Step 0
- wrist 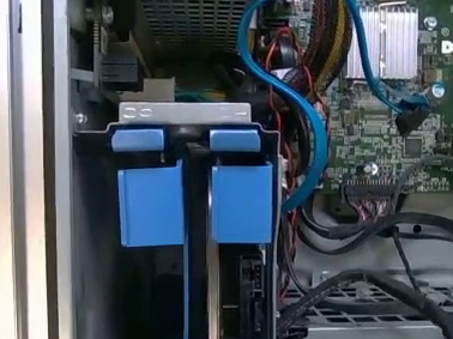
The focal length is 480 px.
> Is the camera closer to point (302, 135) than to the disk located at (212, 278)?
no
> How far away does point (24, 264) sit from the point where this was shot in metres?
0.302 m
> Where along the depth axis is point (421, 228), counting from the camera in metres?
0.315 m
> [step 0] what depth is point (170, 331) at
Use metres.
0.262 m
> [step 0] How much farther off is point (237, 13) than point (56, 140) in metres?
0.074 m
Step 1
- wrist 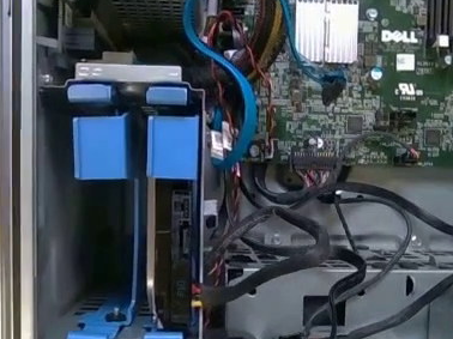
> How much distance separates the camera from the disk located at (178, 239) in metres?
0.205 m
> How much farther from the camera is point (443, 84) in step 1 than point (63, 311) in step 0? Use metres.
0.207 m
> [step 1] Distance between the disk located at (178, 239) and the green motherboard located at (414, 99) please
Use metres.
0.229 m
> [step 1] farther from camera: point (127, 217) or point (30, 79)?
point (127, 217)
